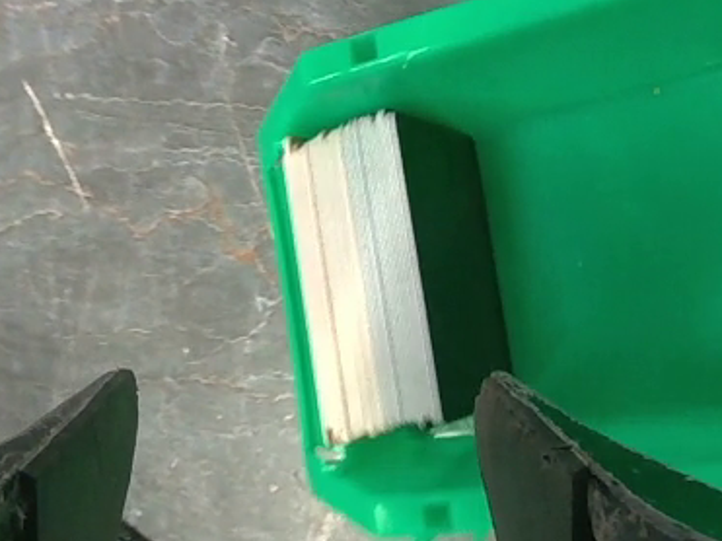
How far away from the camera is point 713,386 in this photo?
0.226 meters

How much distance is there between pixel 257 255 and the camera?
11.18 inches

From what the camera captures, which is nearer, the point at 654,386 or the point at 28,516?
the point at 28,516

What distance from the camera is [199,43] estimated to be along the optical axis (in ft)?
0.975

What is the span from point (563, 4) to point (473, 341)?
3.65 inches

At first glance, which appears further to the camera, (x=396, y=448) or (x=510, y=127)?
(x=510, y=127)

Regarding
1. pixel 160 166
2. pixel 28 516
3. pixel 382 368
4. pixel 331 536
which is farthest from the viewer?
pixel 160 166

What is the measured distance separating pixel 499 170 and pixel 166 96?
0.452ft

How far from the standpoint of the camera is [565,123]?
0.242 meters

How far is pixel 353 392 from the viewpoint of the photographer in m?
0.206

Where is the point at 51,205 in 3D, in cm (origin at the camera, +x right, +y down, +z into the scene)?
(-13.4, -2.8, 32.2)

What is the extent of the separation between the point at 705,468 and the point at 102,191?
0.800ft

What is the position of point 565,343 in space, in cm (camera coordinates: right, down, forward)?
(6.3, 2.3, 24.1)

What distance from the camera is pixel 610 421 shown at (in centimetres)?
23.5

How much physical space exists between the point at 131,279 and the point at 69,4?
0.123 m

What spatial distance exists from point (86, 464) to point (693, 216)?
186 millimetres

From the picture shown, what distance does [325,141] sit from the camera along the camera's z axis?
0.698 feet

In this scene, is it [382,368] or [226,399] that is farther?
[226,399]

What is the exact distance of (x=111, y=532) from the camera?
128mm

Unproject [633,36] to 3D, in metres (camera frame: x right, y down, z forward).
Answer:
(0.066, -0.057, 0.193)

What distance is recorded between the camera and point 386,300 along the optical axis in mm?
201

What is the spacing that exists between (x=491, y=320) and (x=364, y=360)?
4.9cm

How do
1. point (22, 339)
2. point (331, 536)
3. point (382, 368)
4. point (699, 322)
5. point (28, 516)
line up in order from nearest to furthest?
point (28, 516)
point (382, 368)
point (699, 322)
point (331, 536)
point (22, 339)
